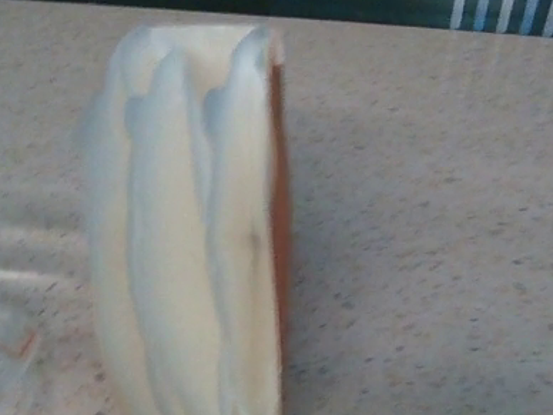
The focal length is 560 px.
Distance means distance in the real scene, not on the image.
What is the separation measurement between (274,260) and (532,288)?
0.142 metres

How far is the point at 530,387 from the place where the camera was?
220 mm

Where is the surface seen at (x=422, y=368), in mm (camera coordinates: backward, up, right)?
(-230, -69, 62)

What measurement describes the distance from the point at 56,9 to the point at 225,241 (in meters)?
0.383

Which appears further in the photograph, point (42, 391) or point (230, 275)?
point (42, 391)

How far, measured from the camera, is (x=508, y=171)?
1.041 ft

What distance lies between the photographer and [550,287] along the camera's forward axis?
0.256 metres

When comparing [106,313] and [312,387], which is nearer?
[106,313]

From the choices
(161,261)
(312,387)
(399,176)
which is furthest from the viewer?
(399,176)

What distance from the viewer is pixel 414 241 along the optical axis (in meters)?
0.283

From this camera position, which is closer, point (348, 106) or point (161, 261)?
point (161, 261)

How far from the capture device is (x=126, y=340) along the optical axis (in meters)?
0.177

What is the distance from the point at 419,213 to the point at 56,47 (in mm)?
301

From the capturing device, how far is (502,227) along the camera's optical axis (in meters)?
0.287

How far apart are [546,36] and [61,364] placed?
0.414m

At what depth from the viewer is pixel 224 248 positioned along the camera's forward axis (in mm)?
178

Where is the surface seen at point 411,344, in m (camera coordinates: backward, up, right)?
(-0.239, -0.061, 0.060)

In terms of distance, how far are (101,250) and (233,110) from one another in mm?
60

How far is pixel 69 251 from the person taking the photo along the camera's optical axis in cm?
29.0

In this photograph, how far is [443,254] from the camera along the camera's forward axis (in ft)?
0.902

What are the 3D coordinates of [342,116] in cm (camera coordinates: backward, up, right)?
(-36.3, 5.9, 4.3)

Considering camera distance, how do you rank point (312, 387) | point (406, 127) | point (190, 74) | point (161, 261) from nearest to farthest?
1. point (161, 261)
2. point (190, 74)
3. point (312, 387)
4. point (406, 127)

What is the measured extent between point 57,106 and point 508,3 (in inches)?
13.21
